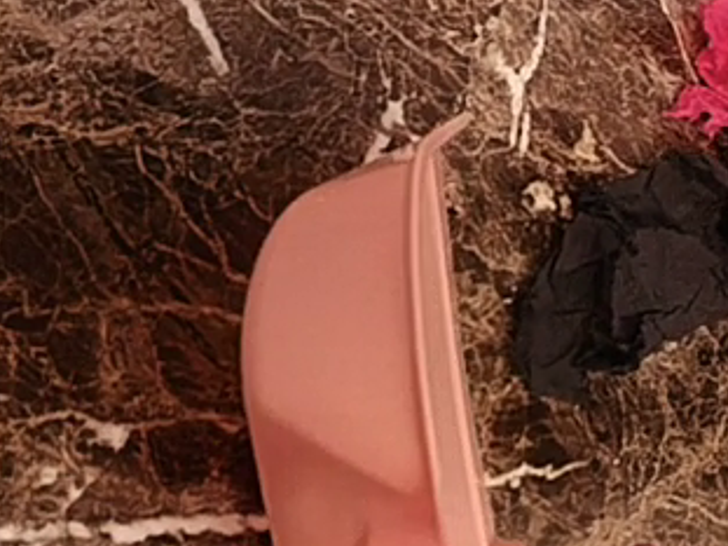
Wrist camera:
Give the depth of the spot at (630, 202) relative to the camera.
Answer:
0.305 m.
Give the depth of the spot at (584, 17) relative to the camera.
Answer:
0.306 m.
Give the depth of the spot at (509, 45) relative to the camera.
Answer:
0.280 m.
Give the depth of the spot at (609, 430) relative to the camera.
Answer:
0.292 m.
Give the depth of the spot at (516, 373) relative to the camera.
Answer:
0.267 m.
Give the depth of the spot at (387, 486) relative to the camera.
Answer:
0.123 m.
